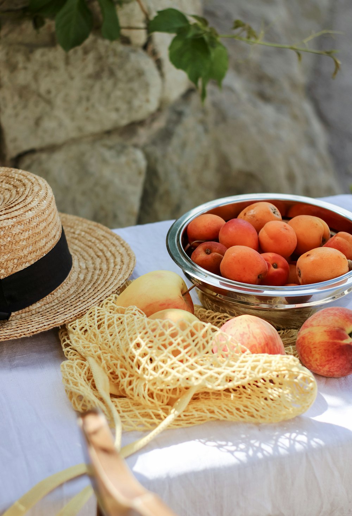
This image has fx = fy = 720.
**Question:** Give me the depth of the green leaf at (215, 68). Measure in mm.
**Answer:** Approximately 1175 mm.

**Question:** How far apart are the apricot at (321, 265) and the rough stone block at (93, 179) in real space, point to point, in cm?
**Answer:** Approximately 73.2 cm.

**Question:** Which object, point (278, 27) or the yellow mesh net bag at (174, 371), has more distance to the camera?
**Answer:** Point (278, 27).

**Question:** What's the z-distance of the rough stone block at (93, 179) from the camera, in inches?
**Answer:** Approximately 54.2 in.

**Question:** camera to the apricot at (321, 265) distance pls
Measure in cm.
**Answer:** Approximately 73.0 cm.

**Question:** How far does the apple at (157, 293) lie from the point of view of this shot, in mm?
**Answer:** Approximately 744 mm.

